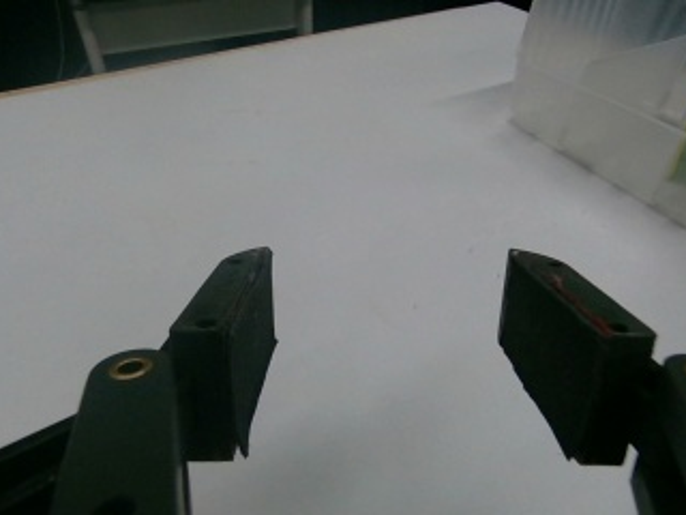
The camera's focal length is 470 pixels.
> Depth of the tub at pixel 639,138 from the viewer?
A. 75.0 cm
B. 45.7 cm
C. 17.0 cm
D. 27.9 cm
D
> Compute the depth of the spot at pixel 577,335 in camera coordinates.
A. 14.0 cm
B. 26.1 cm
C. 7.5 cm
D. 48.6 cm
C
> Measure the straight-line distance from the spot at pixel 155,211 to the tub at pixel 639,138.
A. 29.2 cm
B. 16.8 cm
A
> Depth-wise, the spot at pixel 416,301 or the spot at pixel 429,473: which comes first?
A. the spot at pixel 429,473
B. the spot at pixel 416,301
A
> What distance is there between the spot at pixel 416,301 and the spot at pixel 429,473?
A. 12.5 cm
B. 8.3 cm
B
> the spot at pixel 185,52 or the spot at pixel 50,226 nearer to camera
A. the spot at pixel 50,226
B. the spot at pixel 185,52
A
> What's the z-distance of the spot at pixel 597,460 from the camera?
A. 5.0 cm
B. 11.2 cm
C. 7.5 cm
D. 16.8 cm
C
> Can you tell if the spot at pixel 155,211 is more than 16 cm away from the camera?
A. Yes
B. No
A
